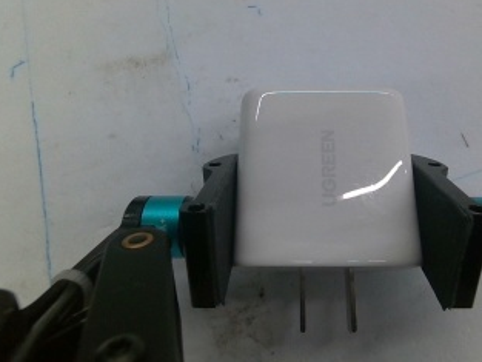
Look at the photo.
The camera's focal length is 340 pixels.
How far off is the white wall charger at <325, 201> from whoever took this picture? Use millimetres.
About 76 millimetres from the camera.
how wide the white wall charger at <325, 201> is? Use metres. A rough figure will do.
I'd put it at 0.04 metres.
